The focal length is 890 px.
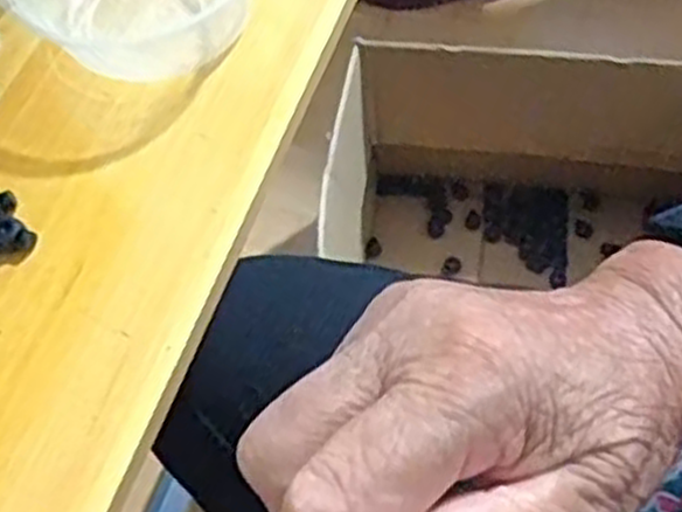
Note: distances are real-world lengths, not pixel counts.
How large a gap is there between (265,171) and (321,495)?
0.301 meters

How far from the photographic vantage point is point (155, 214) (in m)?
0.471

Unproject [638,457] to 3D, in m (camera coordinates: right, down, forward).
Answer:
(0.069, 0.047, 0.206)

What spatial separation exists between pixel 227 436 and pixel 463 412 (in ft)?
0.913

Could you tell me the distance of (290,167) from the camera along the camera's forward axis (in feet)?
3.435

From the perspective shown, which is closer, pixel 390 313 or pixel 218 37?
pixel 390 313

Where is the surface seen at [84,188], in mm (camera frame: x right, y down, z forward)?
(-133, -36, 481)

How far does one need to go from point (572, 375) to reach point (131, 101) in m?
0.362

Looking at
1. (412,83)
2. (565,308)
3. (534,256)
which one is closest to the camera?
(565,308)

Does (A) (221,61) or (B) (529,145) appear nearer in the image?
(A) (221,61)

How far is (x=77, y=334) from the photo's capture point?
44.6 centimetres

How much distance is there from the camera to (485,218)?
99.8cm

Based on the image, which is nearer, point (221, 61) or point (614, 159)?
point (221, 61)

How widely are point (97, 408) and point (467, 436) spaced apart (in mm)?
275

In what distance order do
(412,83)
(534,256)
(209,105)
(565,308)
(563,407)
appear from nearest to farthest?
(563,407)
(565,308)
(209,105)
(412,83)
(534,256)

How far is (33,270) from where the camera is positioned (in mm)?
463

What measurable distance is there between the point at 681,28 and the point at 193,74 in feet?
2.669

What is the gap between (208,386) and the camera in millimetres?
444

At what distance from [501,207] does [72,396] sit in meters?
0.649

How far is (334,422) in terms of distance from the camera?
0.204m

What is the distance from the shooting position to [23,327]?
1.477 ft

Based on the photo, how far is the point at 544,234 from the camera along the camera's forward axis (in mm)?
982

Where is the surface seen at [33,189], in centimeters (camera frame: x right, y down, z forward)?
(-15.9, -3.5, 48.3)
